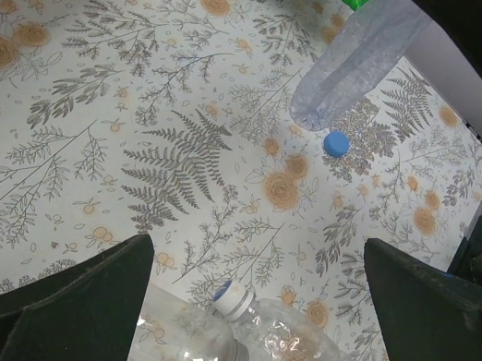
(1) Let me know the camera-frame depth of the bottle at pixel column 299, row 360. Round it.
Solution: Along the camera's viewing axis, the bottle at pixel column 299, row 360 is 36 cm out.
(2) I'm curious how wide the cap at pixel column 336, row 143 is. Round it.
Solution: The width across the cap at pixel column 336, row 143 works out to 3 cm.
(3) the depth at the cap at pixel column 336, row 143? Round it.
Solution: The cap at pixel column 336, row 143 is at a depth of 46 cm.
